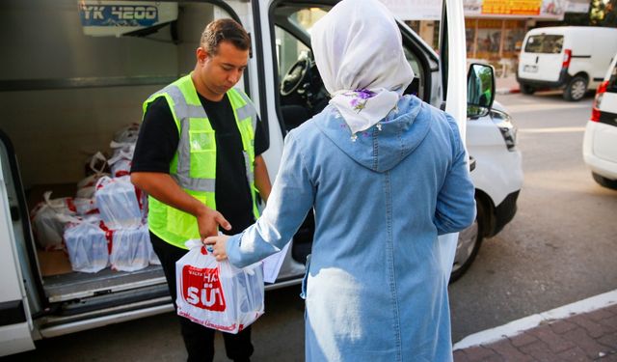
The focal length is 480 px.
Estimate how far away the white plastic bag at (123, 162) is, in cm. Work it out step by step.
Edge pixels: (133, 144), (112, 176)
Physical size ~ 29.6 cm
Apparent size = sqrt((133 - 112)**2 + (176 - 144)**2) = 38 px
Distance from the camera = focal length * physical size / apparent size = 480 * 29.6 / 38 = 373.9 cm
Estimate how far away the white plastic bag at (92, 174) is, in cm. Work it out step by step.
Edge pixels: (104, 155), (76, 197)
Physical size ~ 42.1 cm
Apparent size = sqrt((104 - 76)**2 + (197 - 155)**2) = 50 px
Distance from the camera = focal length * physical size / apparent size = 480 * 42.1 / 50 = 404.2 cm
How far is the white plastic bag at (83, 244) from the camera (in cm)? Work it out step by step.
Edge pixels: (91, 216), (91, 272)
Physical size ~ 33.8 cm
Apparent size = 272 - 216 = 56 px
Distance from the camera = focal length * physical size / apparent size = 480 * 33.8 / 56 = 289.7 cm
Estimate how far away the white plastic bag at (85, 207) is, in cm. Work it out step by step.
Edge pixels: (74, 206), (96, 206)
Physical size ~ 15.5 cm
Apparent size = 96 - 74 = 22 px
Distance from the camera = focal length * physical size / apparent size = 480 * 15.5 / 22 = 338.2 cm
